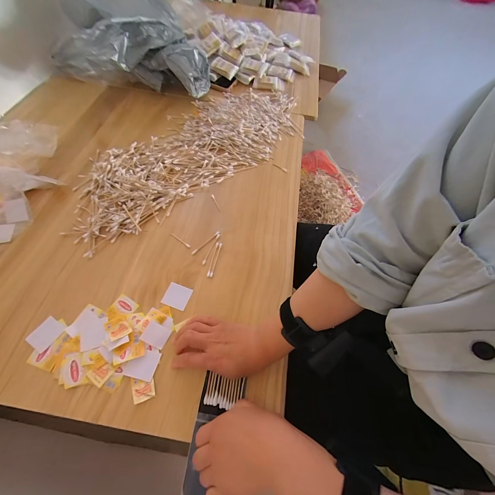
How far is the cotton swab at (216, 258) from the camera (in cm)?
43.1
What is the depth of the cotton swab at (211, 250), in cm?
44.3
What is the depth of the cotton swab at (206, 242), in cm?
44.7
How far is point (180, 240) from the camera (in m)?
0.447
